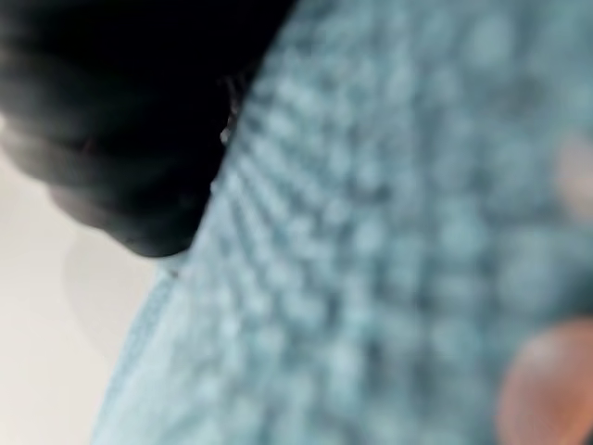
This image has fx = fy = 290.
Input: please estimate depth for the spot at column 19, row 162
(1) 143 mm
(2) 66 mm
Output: 2
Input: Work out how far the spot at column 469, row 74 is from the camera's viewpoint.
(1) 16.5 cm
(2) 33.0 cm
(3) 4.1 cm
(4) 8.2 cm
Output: 3
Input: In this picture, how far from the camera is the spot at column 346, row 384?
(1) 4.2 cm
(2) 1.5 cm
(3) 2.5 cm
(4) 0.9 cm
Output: 1
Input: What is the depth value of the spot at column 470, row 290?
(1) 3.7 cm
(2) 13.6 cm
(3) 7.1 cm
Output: 1
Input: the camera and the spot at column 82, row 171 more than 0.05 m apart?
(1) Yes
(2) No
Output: 1
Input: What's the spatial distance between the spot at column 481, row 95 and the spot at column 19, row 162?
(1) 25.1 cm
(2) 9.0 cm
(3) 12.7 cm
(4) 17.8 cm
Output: 2
